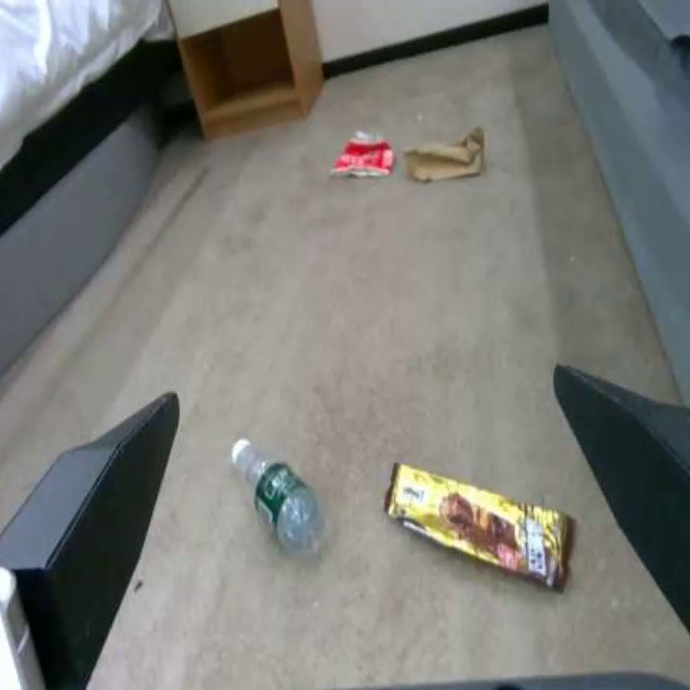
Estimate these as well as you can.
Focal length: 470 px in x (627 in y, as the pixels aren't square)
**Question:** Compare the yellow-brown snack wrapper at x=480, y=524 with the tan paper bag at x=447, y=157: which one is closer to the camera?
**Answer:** The yellow-brown snack wrapper

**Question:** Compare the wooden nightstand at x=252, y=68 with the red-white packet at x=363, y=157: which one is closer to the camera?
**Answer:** The red-white packet

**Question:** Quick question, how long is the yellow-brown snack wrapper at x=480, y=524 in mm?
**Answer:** About 201 mm

